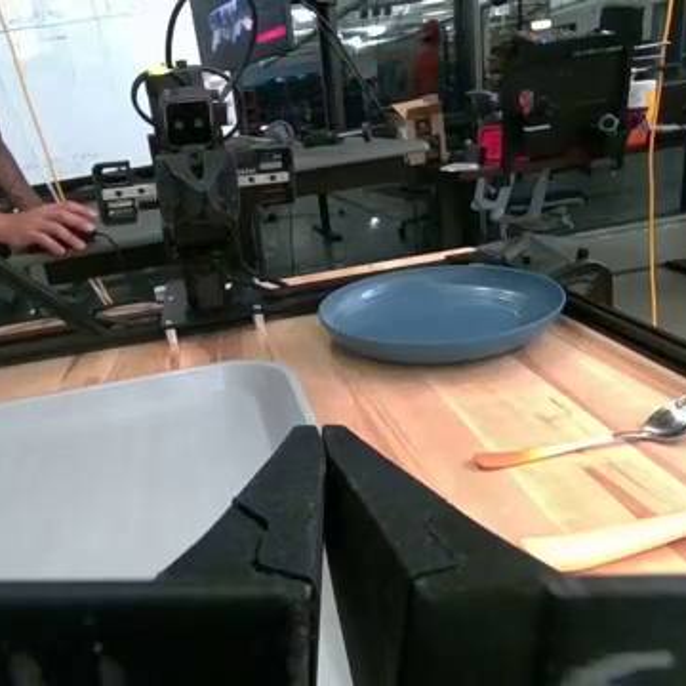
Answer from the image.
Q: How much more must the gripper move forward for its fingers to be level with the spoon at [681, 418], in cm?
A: 27.4 cm
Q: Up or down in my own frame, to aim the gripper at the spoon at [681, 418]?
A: down
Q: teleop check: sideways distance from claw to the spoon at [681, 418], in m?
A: 0.267 m right
